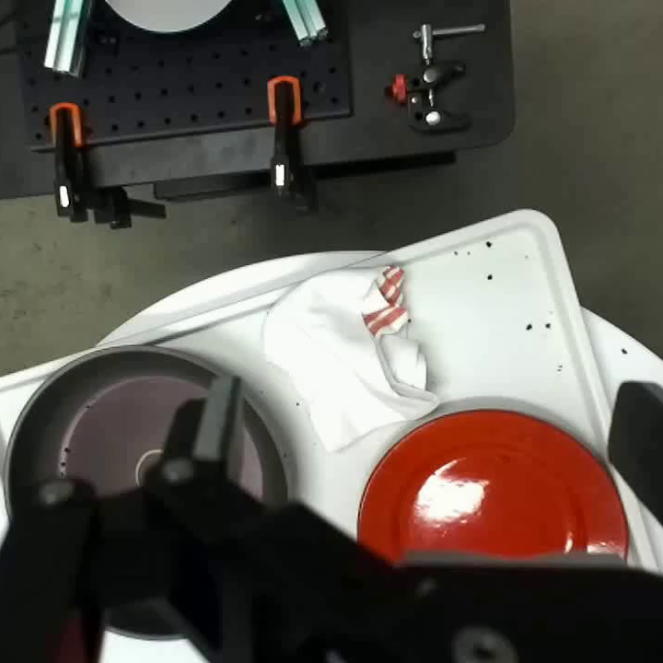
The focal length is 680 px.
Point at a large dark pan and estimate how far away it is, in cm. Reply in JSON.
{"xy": [98, 412], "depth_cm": 76.2}
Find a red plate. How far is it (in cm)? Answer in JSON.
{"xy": [491, 486], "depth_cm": 67.3}
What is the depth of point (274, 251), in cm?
151.4
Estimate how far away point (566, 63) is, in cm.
135.2
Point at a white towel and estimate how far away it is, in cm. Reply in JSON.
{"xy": [347, 355], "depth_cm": 64.9}
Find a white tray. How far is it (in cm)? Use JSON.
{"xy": [511, 366], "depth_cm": 67.2}
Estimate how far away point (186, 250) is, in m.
1.551
